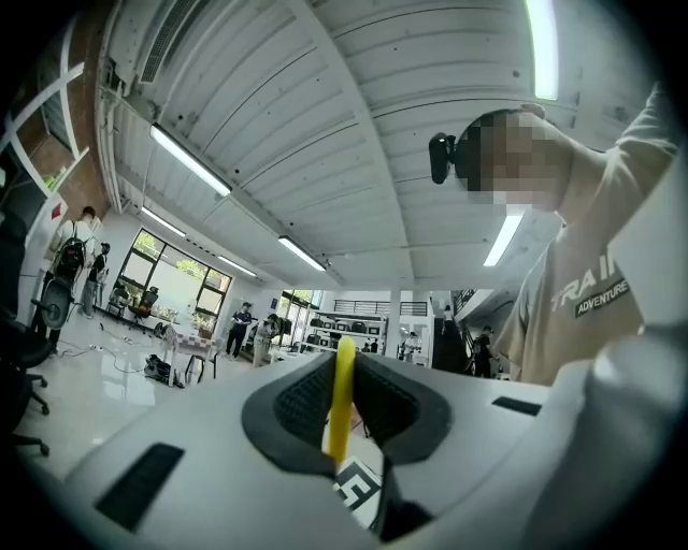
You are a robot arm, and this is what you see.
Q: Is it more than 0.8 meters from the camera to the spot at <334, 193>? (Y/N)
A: Y.
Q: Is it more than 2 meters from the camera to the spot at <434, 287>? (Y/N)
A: Y.
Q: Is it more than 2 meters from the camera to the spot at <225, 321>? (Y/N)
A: Y.
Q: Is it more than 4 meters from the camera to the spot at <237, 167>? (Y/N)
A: N.
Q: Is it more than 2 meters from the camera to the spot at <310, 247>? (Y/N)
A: Y.
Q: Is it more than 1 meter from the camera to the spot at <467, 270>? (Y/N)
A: Y.
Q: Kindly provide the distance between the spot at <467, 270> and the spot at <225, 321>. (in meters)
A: 6.89
